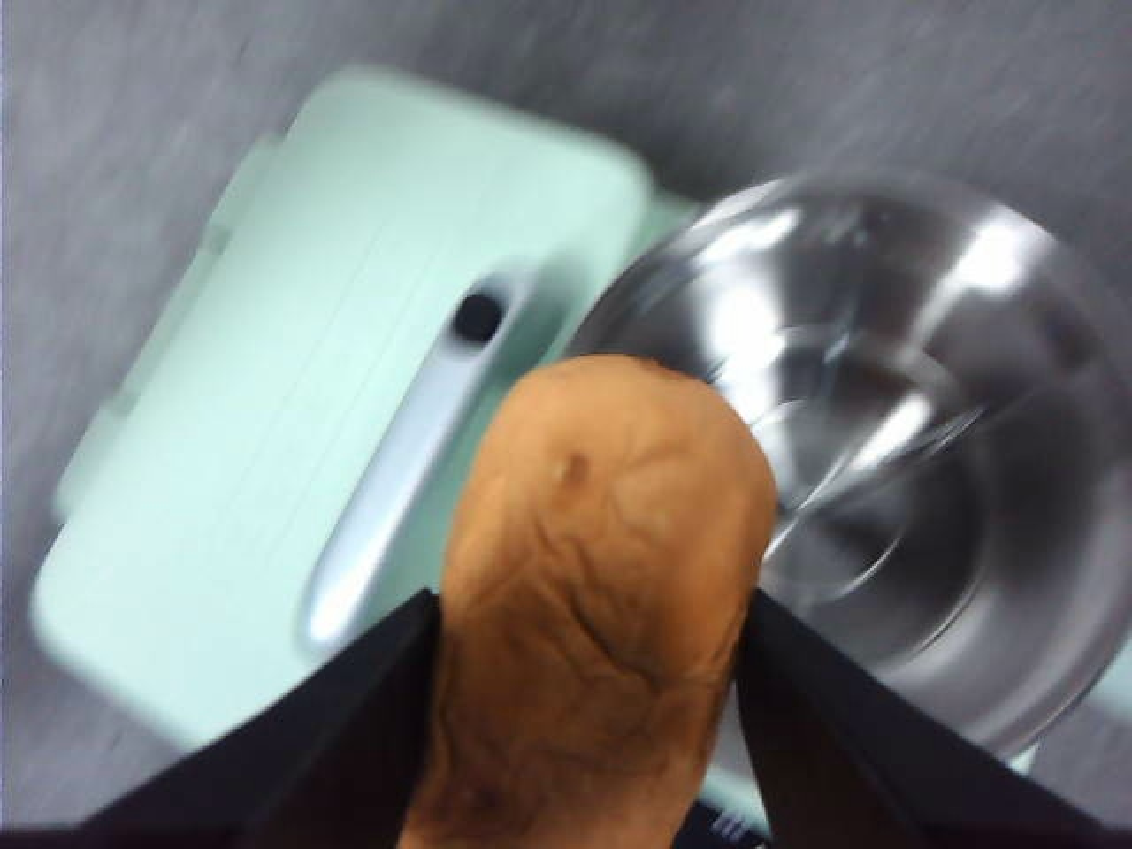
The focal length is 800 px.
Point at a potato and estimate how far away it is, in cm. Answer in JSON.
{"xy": [602, 586], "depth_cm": 10.1}
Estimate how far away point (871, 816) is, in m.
0.073
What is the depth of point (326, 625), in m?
0.240
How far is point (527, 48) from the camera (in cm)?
42.6
